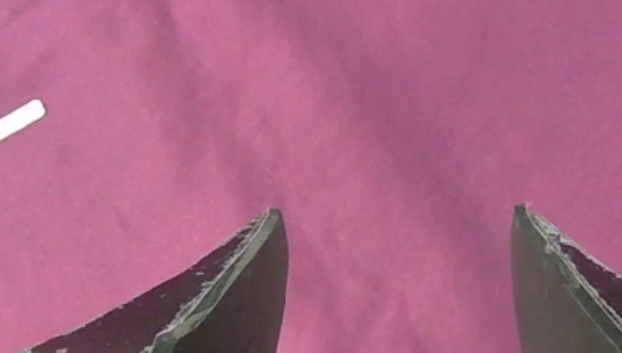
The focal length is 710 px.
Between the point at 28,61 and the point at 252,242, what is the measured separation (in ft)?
0.613

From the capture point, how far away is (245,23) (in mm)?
275

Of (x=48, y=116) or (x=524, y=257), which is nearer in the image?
(x=524, y=257)

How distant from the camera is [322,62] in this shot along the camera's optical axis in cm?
27.2

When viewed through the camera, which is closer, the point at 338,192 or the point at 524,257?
the point at 524,257

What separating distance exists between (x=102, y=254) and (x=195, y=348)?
0.189 metres

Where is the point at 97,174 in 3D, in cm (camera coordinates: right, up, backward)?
(-7.7, 0.1, -27.0)

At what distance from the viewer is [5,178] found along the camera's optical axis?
0.272 metres

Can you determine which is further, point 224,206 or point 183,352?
point 224,206

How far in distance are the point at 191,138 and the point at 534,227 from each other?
0.168 metres

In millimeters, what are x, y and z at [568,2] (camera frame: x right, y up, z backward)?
(105, 70, -272)

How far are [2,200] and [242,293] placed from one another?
0.188 metres

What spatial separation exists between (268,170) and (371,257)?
0.163 feet

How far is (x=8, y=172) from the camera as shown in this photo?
272 millimetres

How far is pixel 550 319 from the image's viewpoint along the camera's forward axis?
10.8 centimetres

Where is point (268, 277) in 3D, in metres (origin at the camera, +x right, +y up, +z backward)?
(-0.007, -0.018, -0.131)

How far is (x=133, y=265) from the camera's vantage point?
0.870ft

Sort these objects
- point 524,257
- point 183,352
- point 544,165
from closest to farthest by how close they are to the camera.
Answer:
point 183,352, point 524,257, point 544,165

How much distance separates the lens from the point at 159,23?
277mm

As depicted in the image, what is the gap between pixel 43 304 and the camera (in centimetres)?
26.5

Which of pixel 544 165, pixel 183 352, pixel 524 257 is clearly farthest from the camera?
pixel 544 165

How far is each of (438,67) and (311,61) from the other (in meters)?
0.049

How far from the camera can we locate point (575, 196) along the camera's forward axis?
0.856 feet
